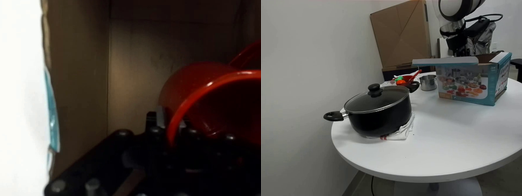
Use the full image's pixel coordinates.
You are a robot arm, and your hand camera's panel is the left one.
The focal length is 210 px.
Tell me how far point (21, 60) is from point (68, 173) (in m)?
0.241

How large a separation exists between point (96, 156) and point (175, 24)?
196 millimetres

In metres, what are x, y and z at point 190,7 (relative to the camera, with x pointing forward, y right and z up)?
(0.242, 0.068, 0.101)

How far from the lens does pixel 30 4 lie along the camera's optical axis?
10.56 inches

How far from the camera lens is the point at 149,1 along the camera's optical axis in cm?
24.8

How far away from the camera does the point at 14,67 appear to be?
0.937ft

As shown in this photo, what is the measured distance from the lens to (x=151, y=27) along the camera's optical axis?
0.252 metres

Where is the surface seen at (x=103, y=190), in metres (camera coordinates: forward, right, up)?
(0.087, -0.011, -0.038)

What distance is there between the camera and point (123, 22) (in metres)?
0.257

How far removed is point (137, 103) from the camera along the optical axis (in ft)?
0.879

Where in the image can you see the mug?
(243,108)

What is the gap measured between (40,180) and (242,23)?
0.330 m

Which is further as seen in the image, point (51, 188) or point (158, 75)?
point (158, 75)

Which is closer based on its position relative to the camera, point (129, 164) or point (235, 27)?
point (129, 164)

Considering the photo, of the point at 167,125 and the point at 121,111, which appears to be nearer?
the point at 167,125

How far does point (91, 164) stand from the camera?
95 mm

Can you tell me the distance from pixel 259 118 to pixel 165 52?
0.120 m

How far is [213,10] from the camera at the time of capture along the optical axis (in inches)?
9.43
